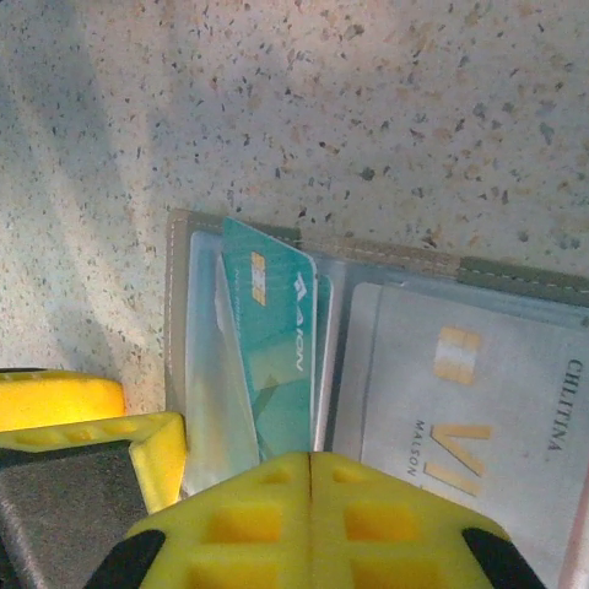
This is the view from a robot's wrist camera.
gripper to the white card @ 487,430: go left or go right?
Right

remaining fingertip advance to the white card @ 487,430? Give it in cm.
Approx. 1 centimeter

